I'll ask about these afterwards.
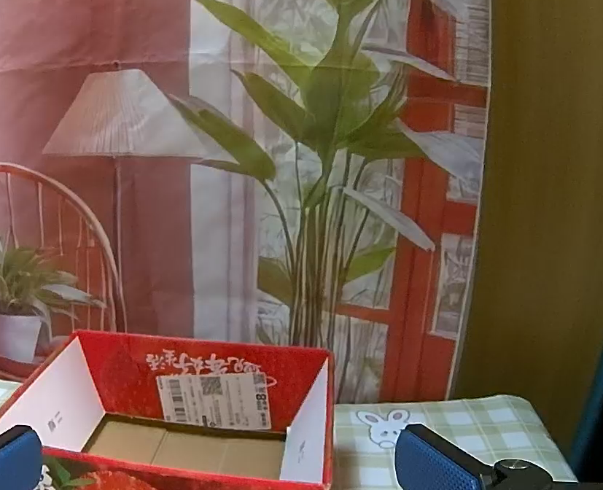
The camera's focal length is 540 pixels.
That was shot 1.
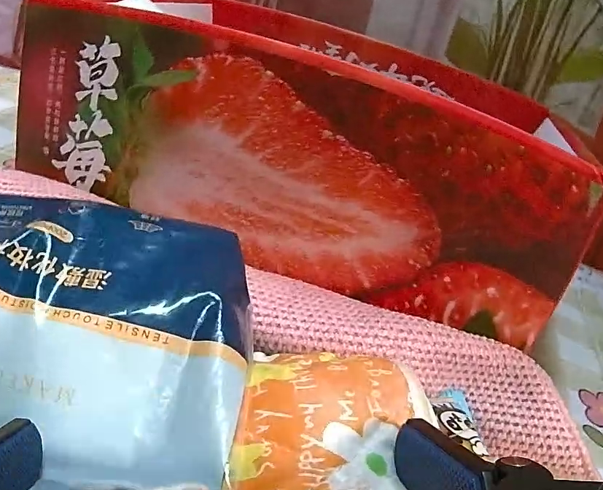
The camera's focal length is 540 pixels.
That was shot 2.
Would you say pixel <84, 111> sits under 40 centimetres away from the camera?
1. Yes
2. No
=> 1.
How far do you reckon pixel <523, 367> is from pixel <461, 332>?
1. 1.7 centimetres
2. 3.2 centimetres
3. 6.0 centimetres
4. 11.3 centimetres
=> 2.
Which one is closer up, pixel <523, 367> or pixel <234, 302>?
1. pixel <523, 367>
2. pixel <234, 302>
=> 2.
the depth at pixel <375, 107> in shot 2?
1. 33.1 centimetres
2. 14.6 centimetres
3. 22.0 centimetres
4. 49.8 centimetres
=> 3.
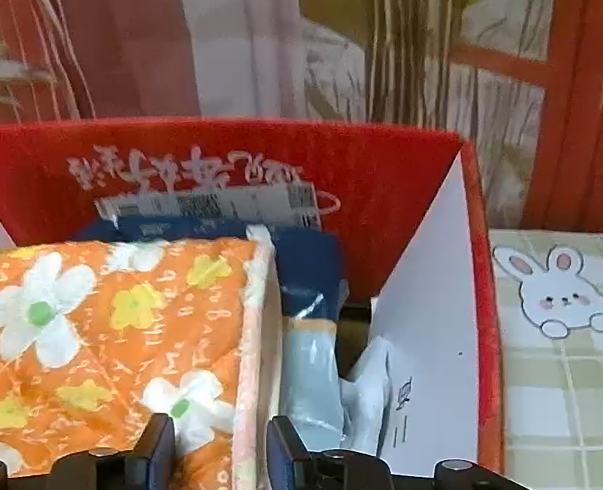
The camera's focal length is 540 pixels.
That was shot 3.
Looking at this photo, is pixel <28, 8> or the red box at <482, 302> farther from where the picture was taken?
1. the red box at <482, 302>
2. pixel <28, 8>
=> 2.
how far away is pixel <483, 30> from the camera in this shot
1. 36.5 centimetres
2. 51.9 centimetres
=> 1.
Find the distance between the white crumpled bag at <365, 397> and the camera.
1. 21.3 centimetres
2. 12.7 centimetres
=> 1.
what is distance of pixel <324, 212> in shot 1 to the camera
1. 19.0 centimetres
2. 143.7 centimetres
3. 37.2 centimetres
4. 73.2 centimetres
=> 4.
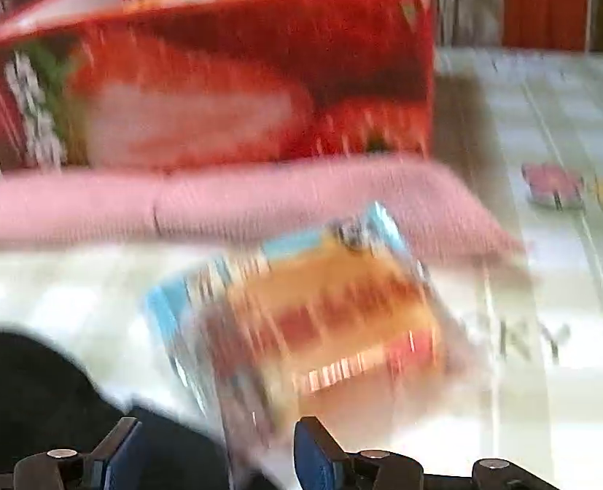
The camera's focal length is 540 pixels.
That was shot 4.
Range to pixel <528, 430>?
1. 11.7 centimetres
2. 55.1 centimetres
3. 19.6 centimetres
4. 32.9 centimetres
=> 3.
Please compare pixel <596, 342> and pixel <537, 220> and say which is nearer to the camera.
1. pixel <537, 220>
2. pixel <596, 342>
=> 2.
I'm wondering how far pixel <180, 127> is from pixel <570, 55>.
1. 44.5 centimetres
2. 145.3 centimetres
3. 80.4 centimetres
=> 1.
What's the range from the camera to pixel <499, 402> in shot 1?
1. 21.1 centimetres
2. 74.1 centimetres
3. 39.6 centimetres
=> 2.
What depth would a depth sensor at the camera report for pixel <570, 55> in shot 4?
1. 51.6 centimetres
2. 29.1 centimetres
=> 1.
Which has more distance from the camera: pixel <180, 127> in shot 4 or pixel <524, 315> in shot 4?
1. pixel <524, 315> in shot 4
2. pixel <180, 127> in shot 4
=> 2.
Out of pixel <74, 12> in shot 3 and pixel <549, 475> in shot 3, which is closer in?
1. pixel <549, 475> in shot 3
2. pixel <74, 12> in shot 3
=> 1.
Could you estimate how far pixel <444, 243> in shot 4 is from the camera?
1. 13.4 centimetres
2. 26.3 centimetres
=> 2.
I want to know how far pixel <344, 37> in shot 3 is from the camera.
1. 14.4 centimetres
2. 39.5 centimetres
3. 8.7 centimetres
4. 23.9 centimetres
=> 2.
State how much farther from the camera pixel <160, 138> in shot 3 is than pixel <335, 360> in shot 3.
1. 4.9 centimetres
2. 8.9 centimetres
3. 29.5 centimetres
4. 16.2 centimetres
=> 1.
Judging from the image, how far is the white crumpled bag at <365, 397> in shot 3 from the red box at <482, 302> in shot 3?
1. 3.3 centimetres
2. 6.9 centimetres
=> 2.
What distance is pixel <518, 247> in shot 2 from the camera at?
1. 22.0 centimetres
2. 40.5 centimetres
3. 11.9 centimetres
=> 1.
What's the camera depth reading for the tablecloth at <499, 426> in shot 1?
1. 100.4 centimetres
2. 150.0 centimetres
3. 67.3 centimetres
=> 3.
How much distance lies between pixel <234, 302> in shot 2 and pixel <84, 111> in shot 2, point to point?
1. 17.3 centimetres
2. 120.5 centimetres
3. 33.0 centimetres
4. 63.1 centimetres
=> 1.
